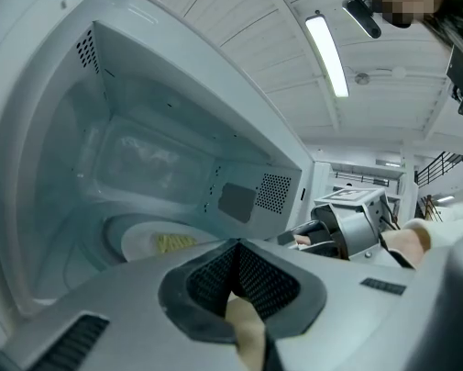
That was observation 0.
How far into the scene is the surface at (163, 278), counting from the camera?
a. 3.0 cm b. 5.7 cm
b

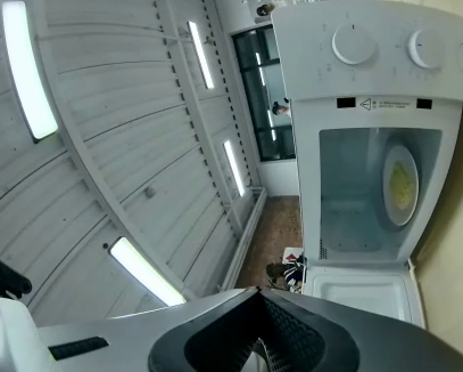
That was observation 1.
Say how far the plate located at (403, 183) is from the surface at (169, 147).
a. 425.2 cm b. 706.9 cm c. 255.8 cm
c

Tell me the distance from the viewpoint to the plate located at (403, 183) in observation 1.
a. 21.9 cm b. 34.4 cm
a

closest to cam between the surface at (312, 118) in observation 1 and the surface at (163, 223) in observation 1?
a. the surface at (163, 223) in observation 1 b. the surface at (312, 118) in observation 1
b

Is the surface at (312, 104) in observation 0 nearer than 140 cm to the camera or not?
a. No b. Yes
a

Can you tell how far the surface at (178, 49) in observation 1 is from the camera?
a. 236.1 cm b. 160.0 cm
a

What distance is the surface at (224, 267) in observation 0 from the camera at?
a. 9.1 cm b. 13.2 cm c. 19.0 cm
a

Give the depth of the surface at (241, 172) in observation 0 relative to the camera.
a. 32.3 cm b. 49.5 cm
a

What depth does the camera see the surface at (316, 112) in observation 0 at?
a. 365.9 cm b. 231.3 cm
b

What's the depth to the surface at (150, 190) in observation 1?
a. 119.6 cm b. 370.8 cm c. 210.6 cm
c

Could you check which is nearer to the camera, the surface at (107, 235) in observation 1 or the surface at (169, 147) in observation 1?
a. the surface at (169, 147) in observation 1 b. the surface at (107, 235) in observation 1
b

